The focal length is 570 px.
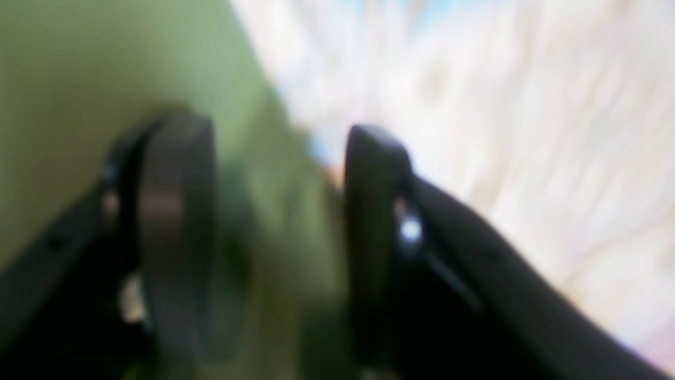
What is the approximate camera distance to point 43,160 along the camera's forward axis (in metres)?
0.13

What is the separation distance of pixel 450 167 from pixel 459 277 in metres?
0.08

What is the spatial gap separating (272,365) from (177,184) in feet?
0.17

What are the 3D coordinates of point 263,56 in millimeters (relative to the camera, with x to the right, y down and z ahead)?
(-20, -35, 150)

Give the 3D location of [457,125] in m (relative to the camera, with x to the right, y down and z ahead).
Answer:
(0.031, -0.017, 0.157)

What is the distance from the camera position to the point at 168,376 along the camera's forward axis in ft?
0.37

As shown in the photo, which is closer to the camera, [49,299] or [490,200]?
[49,299]

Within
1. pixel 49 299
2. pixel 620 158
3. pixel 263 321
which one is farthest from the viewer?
pixel 620 158

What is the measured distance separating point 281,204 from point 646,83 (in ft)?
0.36

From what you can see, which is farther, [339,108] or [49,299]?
[339,108]

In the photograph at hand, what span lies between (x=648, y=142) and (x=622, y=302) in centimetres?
4.6

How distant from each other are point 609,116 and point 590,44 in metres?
0.02

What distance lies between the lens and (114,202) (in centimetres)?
8.4

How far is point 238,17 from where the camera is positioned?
152 mm

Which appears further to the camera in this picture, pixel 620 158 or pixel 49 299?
pixel 620 158

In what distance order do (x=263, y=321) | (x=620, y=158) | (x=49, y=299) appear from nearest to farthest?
(x=49, y=299) → (x=263, y=321) → (x=620, y=158)

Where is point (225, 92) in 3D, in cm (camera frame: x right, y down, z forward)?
(-3.0, -2.5, 14.6)

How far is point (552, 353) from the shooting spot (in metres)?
0.07

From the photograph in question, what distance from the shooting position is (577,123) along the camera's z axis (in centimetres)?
16.5

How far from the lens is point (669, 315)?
157 mm

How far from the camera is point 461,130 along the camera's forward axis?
0.515 ft

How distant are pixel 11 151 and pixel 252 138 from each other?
0.197 ft

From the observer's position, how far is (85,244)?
79 millimetres
